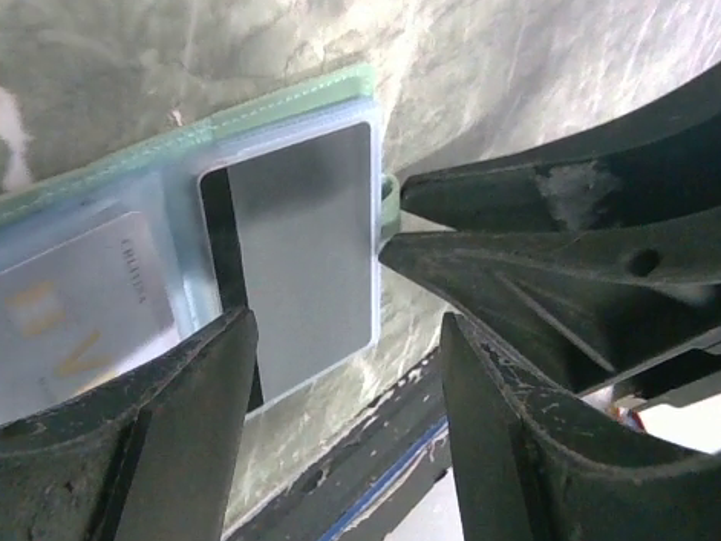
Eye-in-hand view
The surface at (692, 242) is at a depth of 14.2 centimetres.
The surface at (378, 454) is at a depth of 29.9 centimetres.
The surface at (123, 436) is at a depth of 7.5 centimetres.
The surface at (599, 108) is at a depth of 33.7 centimetres.
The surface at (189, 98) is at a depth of 14.3 centimetres.
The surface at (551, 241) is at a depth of 16.6 centimetres.
